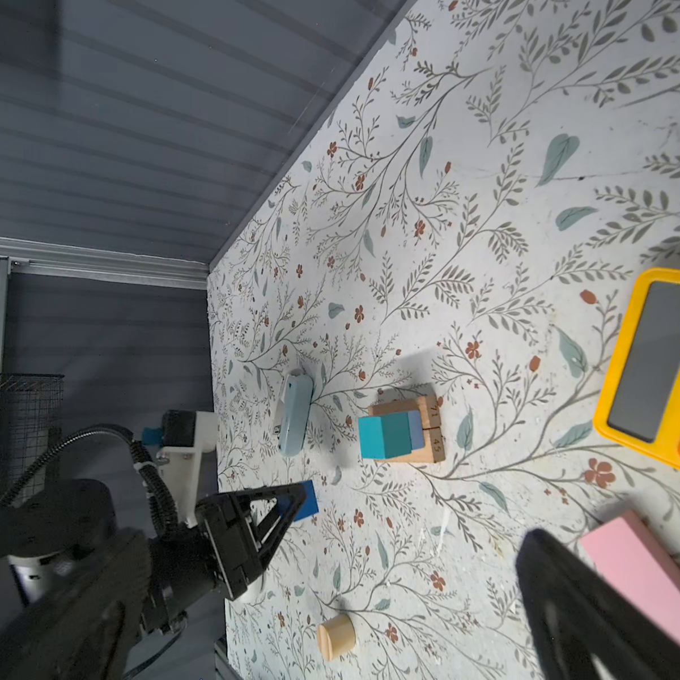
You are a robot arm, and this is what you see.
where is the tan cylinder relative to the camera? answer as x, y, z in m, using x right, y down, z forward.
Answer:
(0.003, 0.293, 0.394)
